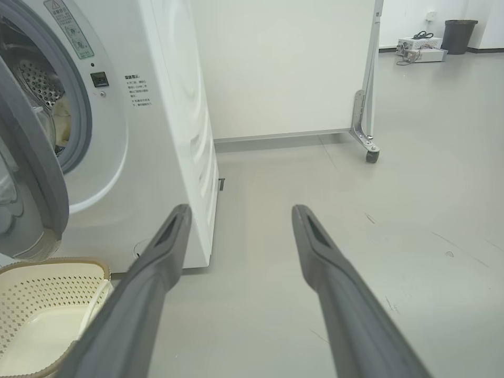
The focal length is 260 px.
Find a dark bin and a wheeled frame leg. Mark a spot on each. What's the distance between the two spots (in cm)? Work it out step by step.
Dark bin: at (459, 27), depth ≈ 219.5 cm
Wheeled frame leg: at (356, 132), depth ≈ 103.8 cm
Gap in the image plane ≈ 204.7 cm
Depth gap = 219.5 - 103.8 = 115.7 cm
Total distance = √(gap in the image plane² + depth gap²) = √(204.7² + 115.7²) = 235.1 cm
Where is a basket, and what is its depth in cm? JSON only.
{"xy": [13, 336], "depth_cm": 52.7}
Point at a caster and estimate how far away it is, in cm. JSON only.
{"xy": [372, 155], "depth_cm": 94.0}
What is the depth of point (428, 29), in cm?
255.8
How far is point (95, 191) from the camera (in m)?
0.490
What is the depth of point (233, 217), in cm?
81.4
